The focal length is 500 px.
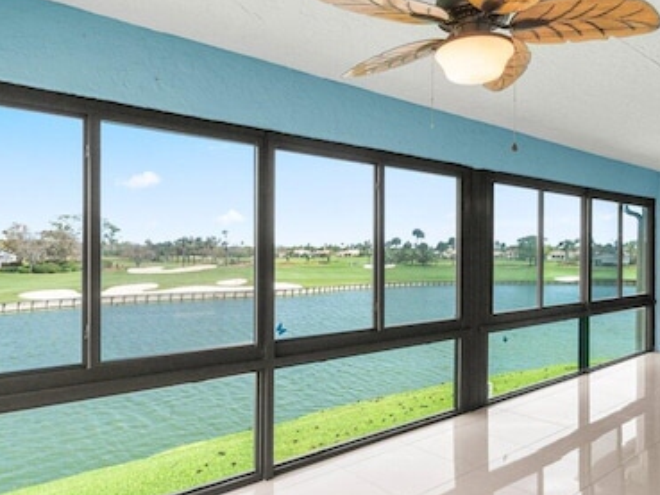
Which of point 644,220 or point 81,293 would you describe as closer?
point 81,293

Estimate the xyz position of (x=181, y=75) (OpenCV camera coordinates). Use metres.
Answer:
(-0.83, -0.98, 2.99)

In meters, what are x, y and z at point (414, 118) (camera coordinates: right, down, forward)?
(0.71, -1.06, 4.07)

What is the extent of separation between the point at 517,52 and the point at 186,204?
229 cm

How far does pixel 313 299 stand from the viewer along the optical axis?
3786 millimetres

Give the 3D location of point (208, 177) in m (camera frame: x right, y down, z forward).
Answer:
(-0.79, -0.47, 3.49)

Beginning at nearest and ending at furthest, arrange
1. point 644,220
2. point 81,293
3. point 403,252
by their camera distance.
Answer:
point 81,293 < point 403,252 < point 644,220

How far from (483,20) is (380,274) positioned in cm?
250

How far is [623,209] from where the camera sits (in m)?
6.53

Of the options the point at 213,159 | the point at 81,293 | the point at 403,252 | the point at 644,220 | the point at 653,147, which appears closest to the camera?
the point at 81,293

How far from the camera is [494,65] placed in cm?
167

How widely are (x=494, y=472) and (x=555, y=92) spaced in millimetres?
2805

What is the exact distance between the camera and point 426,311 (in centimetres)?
436

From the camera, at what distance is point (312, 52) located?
3.11 meters

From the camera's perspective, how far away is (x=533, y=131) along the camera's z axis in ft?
16.1

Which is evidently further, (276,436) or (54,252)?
(276,436)

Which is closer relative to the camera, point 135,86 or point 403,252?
point 135,86

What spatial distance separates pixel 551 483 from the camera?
301 cm

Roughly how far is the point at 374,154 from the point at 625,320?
16.9 feet

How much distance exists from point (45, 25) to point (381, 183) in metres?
2.29

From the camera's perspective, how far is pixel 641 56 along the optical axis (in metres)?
2.93

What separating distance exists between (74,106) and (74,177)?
364 mm

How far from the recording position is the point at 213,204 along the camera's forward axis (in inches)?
136
